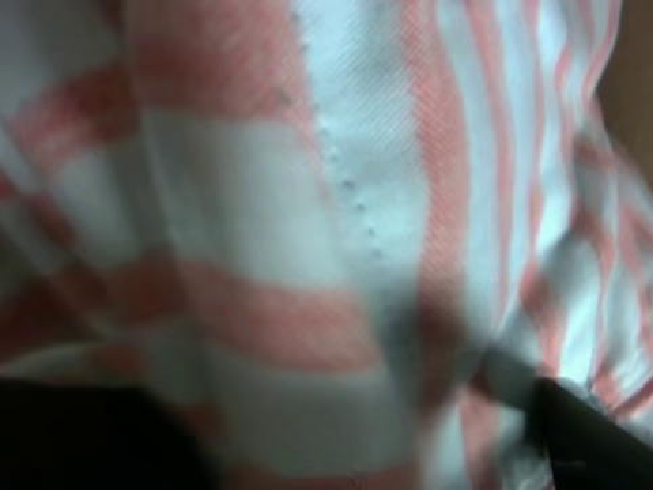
The spot at pixel (x=14, y=89) is at a depth of 0.075 m.
The spot at pixel (x=336, y=29) sits 0.066 m from the camera.
The spot at pixel (x=410, y=91) lies at a distance from the spot at pixel (x=214, y=323) of about 0.049 m.
Measured from the camera, the spot at pixel (x=172, y=161) is 0.068 m away.
The z-distance from the camera to the spot at pixel (x=410, y=91) is 0.072 m.
Taking depth into account, the spot at pixel (x=336, y=29) and the spot at pixel (x=53, y=253) are 0.059 m apart.
As the crow flies, the spot at pixel (x=172, y=161) to the spot at pixel (x=159, y=102) is 0.008 m.
